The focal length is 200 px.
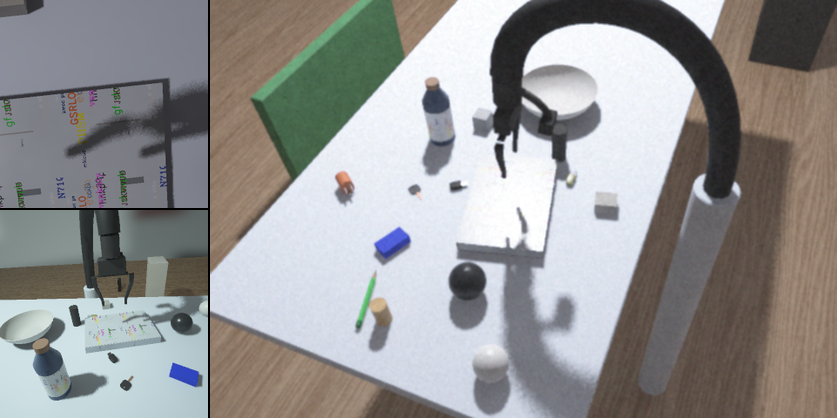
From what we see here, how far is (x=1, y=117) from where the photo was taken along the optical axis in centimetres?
18.3

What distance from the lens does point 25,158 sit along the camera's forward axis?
18.9 cm

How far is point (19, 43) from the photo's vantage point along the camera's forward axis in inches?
8.26

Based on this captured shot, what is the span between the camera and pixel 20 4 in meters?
0.188

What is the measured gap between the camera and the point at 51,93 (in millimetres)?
218

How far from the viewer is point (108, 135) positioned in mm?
208

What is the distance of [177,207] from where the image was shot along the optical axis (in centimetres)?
25.6

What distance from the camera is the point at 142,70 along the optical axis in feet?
0.790

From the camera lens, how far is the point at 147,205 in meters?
0.219
